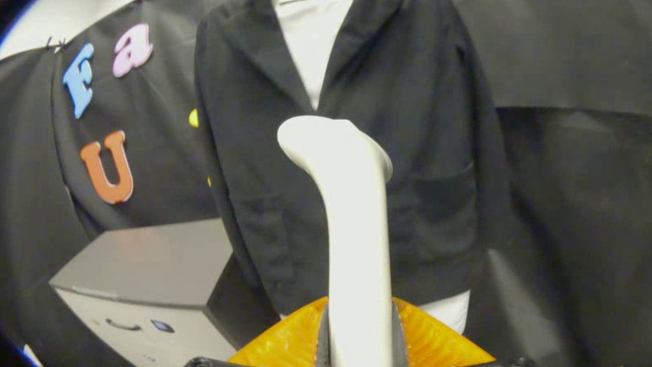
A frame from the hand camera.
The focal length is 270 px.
The segment joining the jacket at pixel (415, 99) and the steamer at pixel (356, 247) has a length of 269 millimeters.
The white shirt at pixel (312, 45) appears at a camera distance of 317 millimeters.
The black booth wall at pixel (578, 95) appears at a camera distance of 319 millimeters.
